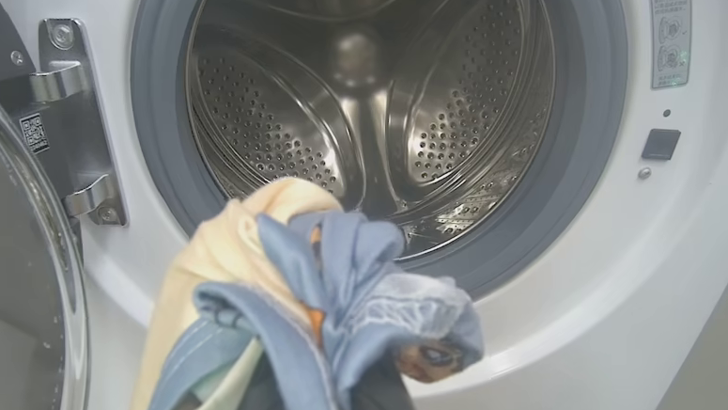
Depth estimate for the perforated steel drum at 376,85, please. I need it in centimeters.
60.4 cm
What depth would a depth sensor at the camera report for the point at 635,175 in centimeters?
34.3 cm
What's the z-distance of the point at 677,260 from the camera in centimeters?
35.8 cm
What's the distance from my viewpoint to the clothes at 302,292 in centimeters?
8.5 cm
farther from camera: the metal hinge at 66,123 than the point at 474,226? Write 1 for yes and 0 for no.
0
Range to the point at 702,169 in centimeters?
33.3 cm
How far are the clothes at 302,292 and the metal hinge at 66,123 from each other in centimeters?
26.0 cm
What is the distance between the perforated steel drum at 376,85 and the point at 649,320, measured point to point in centimeters?
39.9 cm
